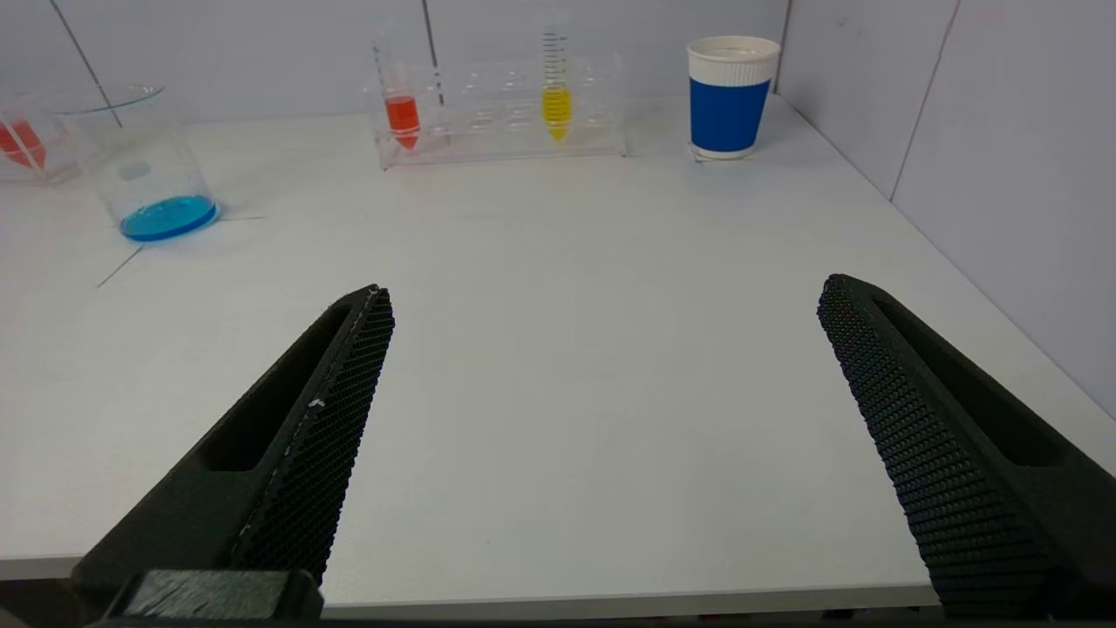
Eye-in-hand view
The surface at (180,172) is 4.7 cm above the table.
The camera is 21.9 cm above the table.
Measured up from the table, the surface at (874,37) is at 10.0 cm.
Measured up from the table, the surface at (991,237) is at 3.0 cm.
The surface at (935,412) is 15.2 cm above the table.
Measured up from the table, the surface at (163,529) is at 15.9 cm.
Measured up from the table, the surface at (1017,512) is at 15.4 cm.
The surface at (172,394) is 0.0 cm above the table.
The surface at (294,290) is 0.0 cm above the table.
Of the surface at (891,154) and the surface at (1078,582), the surface at (1078,582) is higher.
